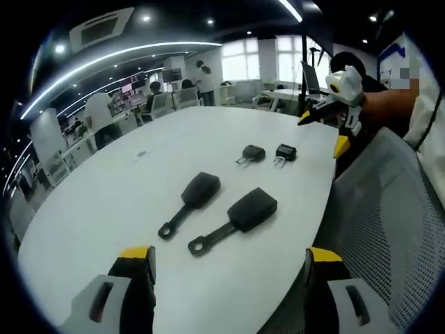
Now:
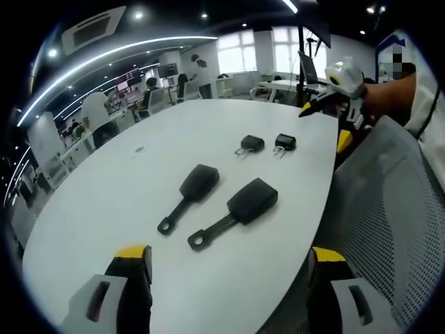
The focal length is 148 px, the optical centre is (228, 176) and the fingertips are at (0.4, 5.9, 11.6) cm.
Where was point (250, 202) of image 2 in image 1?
[250, 210]
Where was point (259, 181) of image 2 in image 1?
[259, 191]
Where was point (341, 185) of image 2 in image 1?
[339, 197]
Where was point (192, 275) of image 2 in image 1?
[192, 279]
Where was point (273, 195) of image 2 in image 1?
[273, 205]
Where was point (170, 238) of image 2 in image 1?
[171, 243]
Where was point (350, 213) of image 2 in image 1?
[347, 223]
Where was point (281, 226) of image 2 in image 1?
[279, 234]
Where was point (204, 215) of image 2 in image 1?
[205, 221]
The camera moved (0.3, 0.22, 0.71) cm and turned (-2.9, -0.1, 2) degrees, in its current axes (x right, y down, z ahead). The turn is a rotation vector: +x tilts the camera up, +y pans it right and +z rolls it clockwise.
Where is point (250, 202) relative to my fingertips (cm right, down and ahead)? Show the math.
Match in image 1: (250, 210)
Lens distortion: small
With the camera's turn undone = (250, 210) rotated by (2.9, 0.1, -2) degrees = (251, 201)
Parallax in x = 251 - 250 = 1 px, too small to triangulate
Estimated depth ≈ 22.5 cm
Right of the camera ≈ 3.5 cm
Down from the camera ≈ 3.9 cm
Offset = (right, down, depth) - fingertips = (3.5, 3.9, 22.5) - (0.4, 5.9, 11.6) = (3.1, -2.0, 10.9) cm
Between the fingers? no
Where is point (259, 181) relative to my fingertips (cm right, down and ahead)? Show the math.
Match in image 1: (259, 191)
Lens distortion: small
With the camera's turn undone = (259, 191) rotated by (2.9, 0.1, -2) degrees = (260, 182)
Parallax in x = 260 - 259 = 1 px, too small to triangulate
Estimated depth ≈ 25.2 cm
Right of the camera = (x - centre x) * depth / focal length = (259 - 228) * 25.2 / 148 = 5.3 cm
Down from the camera = (y - centre y) * depth / focal length = (181 - 176) * 25.2 / 148 = 0.9 cm
Offset = (right, down, depth) - fingertips = (5.3, 0.9, 25.2) - (0.4, 5.9, 11.6) = (4.9, -5.0, 13.6) cm
Between the fingers? no
